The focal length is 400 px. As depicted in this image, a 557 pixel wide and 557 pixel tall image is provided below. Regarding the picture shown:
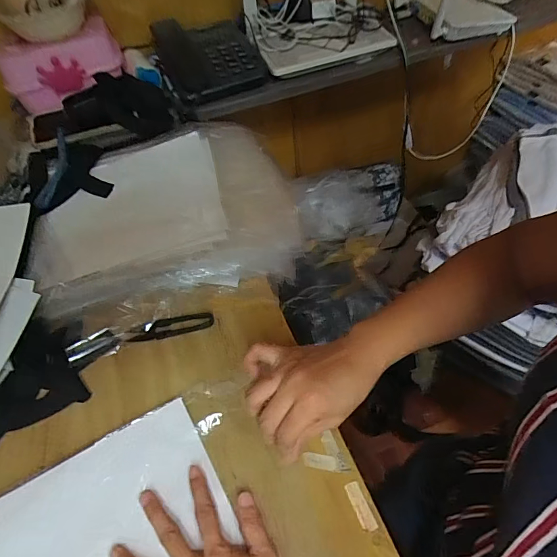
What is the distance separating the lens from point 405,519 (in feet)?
1.406

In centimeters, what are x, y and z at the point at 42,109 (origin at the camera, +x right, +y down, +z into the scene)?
(-37.0, -26.5, 62.1)

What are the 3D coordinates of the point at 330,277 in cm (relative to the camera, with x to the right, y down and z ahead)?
(10.8, -0.2, 81.8)

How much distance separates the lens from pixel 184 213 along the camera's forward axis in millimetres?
481

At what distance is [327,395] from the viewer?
29.3 cm

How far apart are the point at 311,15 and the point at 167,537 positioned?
2.609 feet

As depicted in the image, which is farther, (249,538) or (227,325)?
(227,325)

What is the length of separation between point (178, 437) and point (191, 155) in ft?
1.267

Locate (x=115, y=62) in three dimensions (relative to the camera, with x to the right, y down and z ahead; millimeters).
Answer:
(-261, -345, 633)

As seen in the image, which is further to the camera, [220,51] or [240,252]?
[220,51]

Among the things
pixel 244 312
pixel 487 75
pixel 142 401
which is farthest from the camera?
pixel 487 75

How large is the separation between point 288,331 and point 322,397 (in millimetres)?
156

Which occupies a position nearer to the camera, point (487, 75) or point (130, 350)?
point (130, 350)

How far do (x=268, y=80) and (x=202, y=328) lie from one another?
0.436 m

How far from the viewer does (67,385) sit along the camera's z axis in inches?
16.61

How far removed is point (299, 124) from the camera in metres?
0.834

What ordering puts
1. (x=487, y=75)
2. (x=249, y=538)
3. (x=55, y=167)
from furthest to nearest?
(x=487, y=75)
(x=55, y=167)
(x=249, y=538)

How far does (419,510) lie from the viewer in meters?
0.406

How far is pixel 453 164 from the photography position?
3.905 feet

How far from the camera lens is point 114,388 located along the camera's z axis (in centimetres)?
41.6

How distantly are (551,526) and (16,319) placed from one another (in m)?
0.490

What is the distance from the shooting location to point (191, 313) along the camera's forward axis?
18.31 inches

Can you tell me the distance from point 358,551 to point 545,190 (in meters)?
0.709
